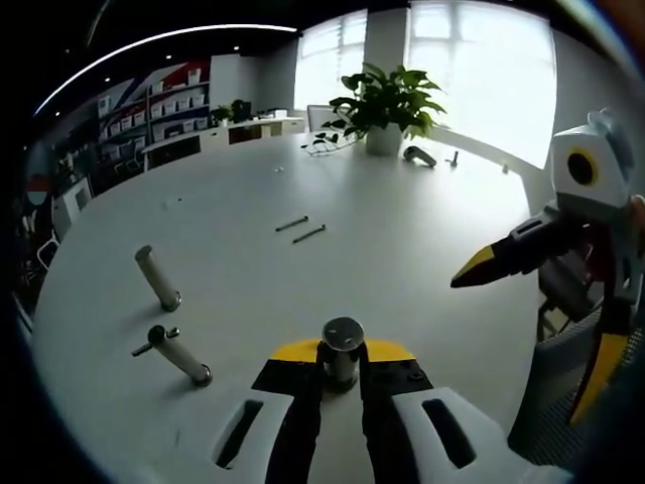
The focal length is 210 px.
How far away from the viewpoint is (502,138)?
145.0cm

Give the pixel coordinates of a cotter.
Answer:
(152, 344)

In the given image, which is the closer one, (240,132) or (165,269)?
(165,269)

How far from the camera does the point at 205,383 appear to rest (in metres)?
0.111

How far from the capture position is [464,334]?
162 mm

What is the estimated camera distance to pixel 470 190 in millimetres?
514

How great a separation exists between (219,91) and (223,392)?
5.567m

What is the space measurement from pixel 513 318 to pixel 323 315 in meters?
0.213

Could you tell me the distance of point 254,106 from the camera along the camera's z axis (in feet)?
13.821

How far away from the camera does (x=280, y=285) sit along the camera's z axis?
20.0cm

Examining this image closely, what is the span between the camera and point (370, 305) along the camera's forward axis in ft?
0.619

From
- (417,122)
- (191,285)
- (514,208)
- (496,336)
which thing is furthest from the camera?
(417,122)

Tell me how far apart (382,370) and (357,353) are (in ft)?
0.082

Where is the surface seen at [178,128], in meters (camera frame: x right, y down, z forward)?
(-3.442, -2.559, 3.127)

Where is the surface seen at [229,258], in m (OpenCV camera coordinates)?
(-0.125, 0.014, 0.224)

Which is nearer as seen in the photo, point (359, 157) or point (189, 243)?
point (189, 243)

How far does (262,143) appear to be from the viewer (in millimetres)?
822

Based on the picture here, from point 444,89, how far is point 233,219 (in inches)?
99.19
